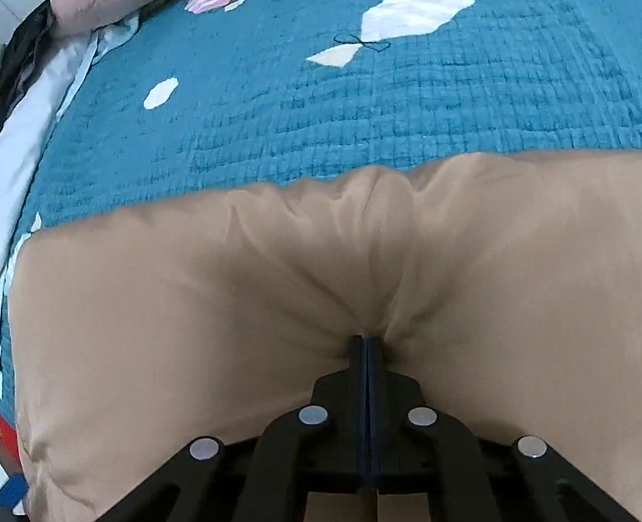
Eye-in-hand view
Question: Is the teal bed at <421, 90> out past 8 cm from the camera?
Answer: yes

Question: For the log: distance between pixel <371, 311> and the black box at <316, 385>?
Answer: not in frame

